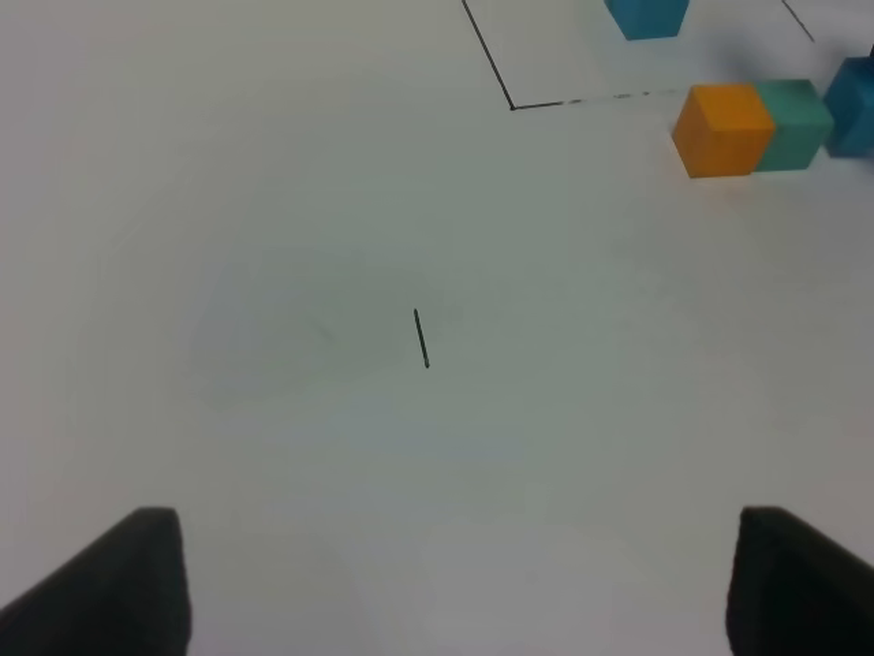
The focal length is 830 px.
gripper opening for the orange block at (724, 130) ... 63 millimetres
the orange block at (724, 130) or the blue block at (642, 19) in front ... The orange block
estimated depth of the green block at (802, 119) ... 498 millimetres
